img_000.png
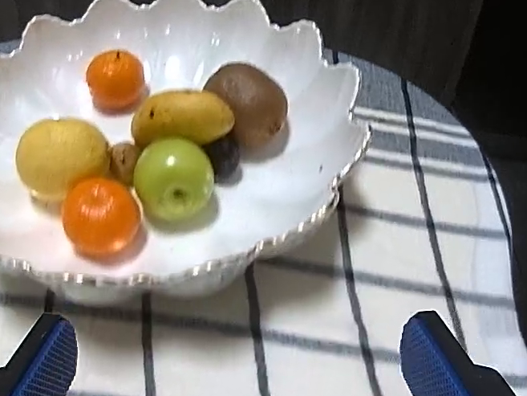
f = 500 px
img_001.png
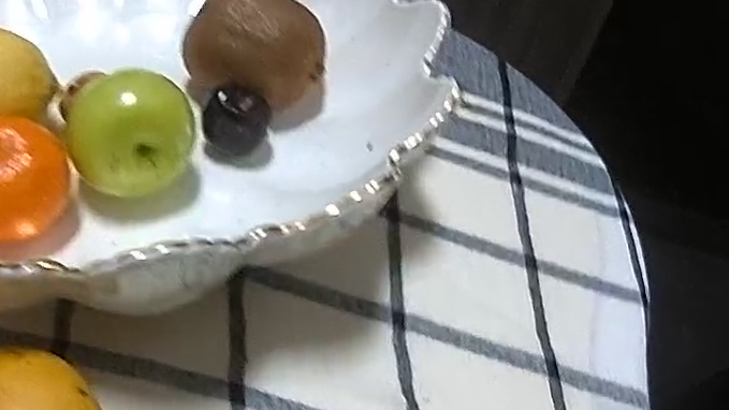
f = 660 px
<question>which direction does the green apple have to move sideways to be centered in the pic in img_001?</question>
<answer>right</answer>
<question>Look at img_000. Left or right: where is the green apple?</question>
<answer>left</answer>
